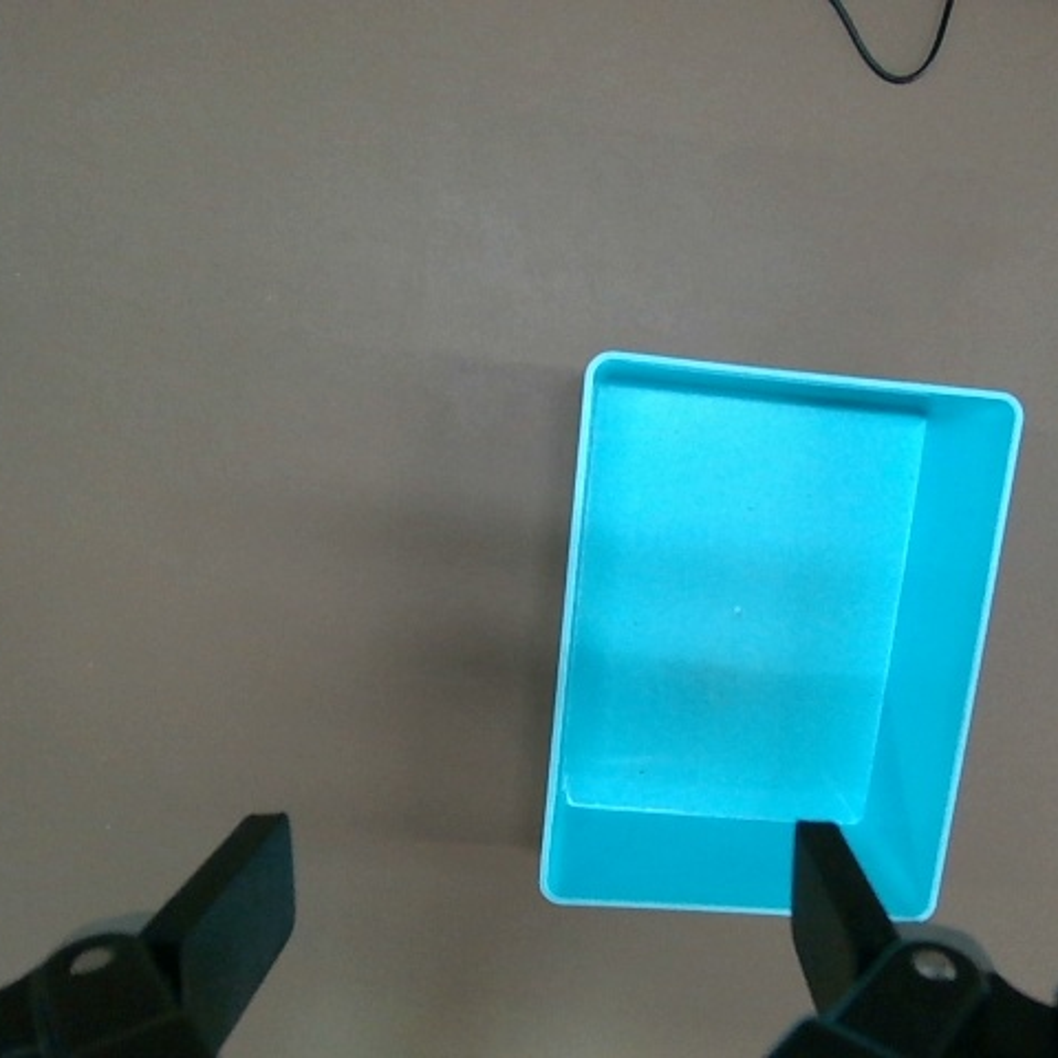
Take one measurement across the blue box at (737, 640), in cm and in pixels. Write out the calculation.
Actual size ~ 25.7 cm
Edges: (564, 625), (977, 663)
Size in pixels = sqrt((977 - 564)**2 + (663 - 625)**2) = 415 px
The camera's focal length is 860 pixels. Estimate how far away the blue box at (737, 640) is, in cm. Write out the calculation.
Distance = focal length * actual size / size in pixels = 860 * 25.7 / 415 = 53.3 cm
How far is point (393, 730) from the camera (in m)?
0.581
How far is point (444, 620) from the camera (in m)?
0.571
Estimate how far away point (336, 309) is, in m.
0.536
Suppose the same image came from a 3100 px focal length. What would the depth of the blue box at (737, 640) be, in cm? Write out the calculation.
Distance = focal length * actual size / size in pixels = 3100 * 25.7 / 415 = 192.0 cm
